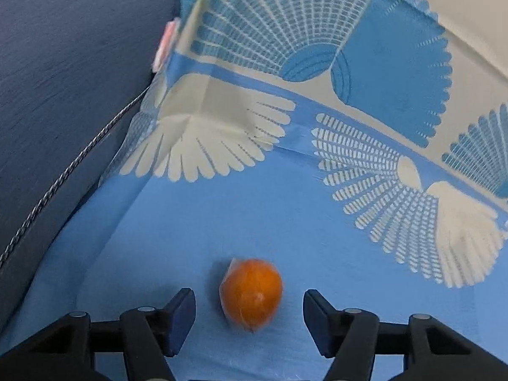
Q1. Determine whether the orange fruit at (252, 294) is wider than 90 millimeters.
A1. No

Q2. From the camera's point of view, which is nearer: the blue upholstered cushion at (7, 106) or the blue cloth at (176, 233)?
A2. The blue upholstered cushion

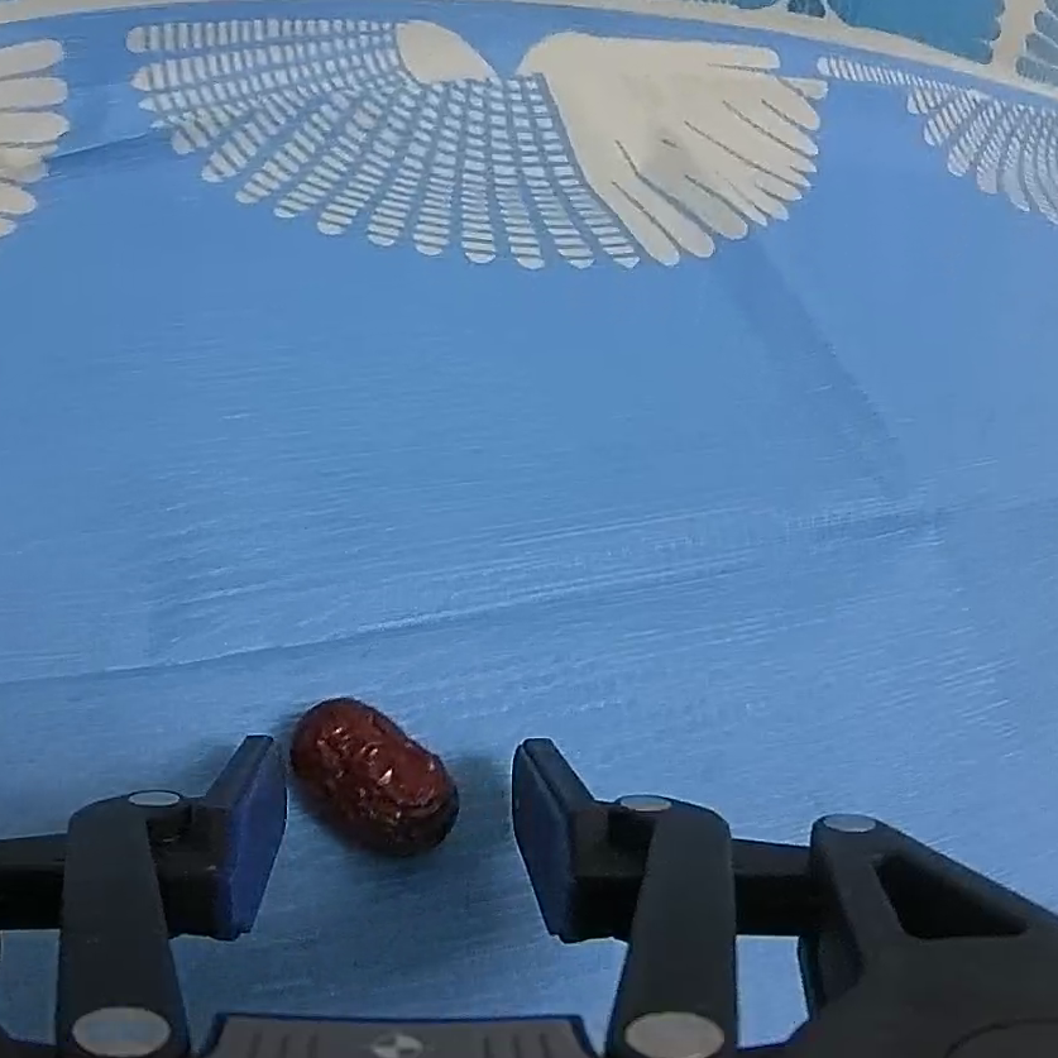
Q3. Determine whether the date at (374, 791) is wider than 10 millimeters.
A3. Yes

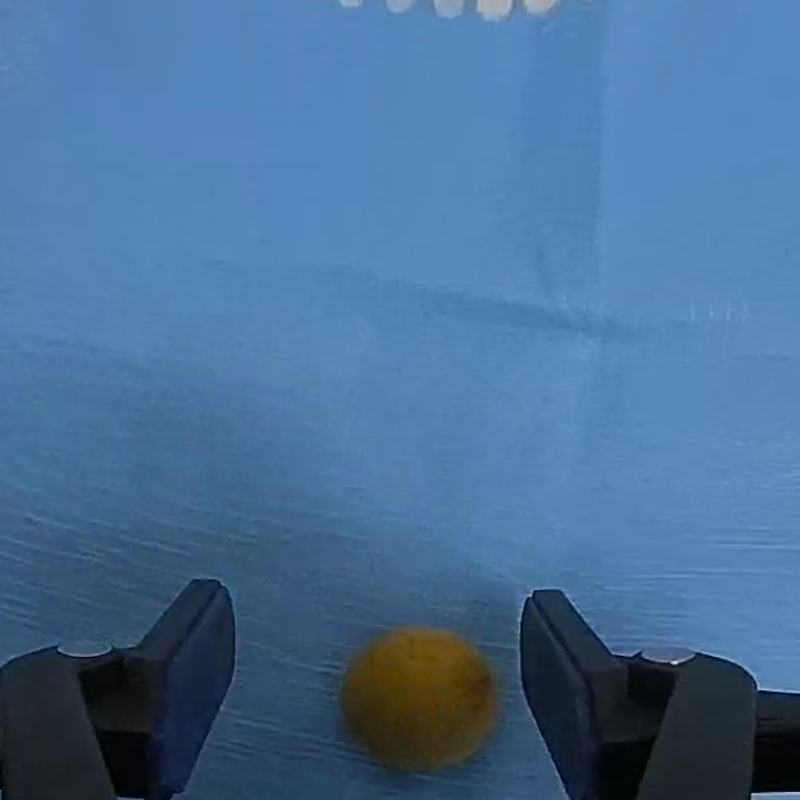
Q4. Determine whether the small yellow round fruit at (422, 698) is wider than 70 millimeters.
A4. No

